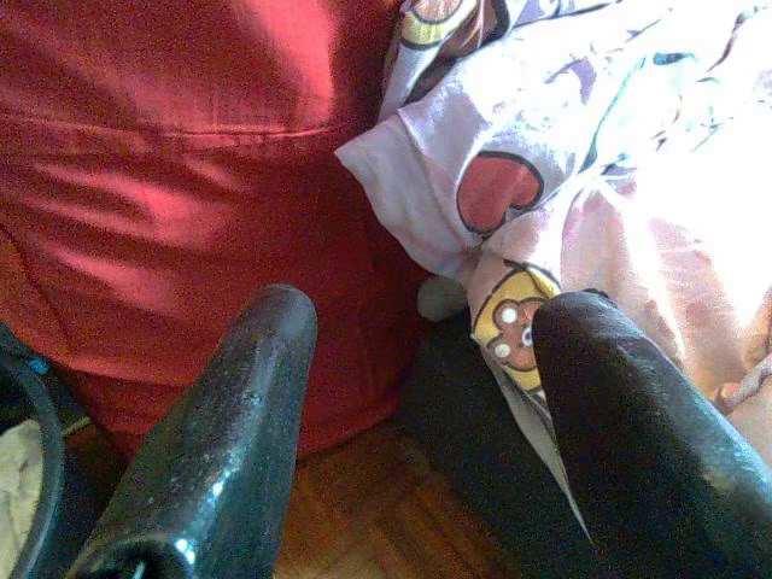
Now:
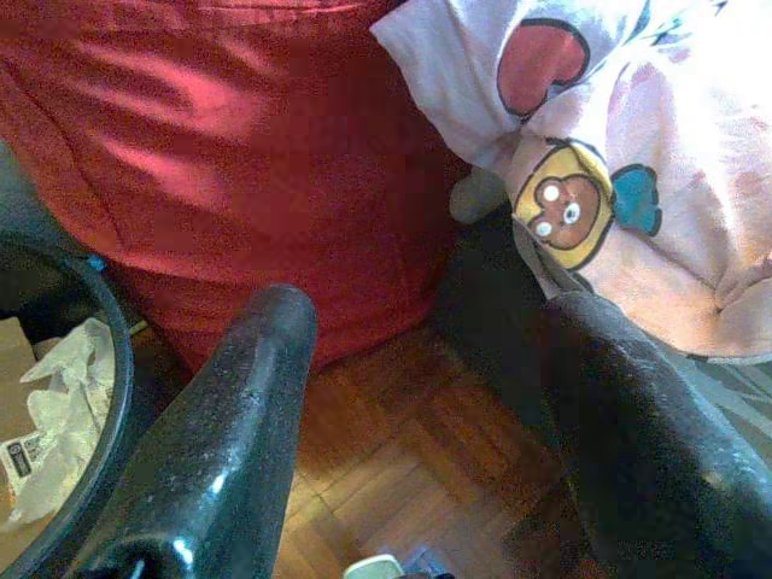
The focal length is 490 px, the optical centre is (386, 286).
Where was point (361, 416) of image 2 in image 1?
[320, 523]
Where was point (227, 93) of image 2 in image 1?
[190, 207]
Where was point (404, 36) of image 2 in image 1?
[368, 160]
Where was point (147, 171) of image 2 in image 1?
[101, 279]
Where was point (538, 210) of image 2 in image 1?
[497, 332]
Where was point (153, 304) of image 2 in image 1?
[100, 407]
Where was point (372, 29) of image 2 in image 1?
[336, 153]
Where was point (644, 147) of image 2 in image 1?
[597, 273]
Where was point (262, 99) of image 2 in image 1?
[226, 212]
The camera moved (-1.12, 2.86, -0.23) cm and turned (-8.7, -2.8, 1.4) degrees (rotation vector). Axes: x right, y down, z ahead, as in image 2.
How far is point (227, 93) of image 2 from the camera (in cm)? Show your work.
Match in image 1: (190, 207)
Lens distortion: small
With the camera's turn undone = (190, 207) rotated by (8.7, 2.8, -1.4) degrees = (208, 135)
Shift in y = 135 - 93 = 42 px
Pixels from centre = 135 - 286 = -151 px
Depth = (focal length × move down - pixels from centre × move ahead) / shift = (490 × 2.86 - (-151) × (-0.23)) / 42 = (1401.4 - 34.73) / 42 = 1366.67 / 42 = 32.5 cm
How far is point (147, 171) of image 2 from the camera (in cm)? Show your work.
Match in image 1: (101, 279)
Lens distortion: small
With the camera's turn undone = (101, 279) rotated by (8.7, 2.8, -1.4) degrees = (128, 212)
Shift in y = 212 - 171 = 41 px
Pixels from centre = 212 - 286 = -74 px
Depth = (focal length × move down - pixels from centre × move ahead) / shift = (490 × 2.86 - (-74) × (-0.23)) / 41 = (1401.4 - 17.02) / 41 = 1384.38 / 41 = 33.8 cm
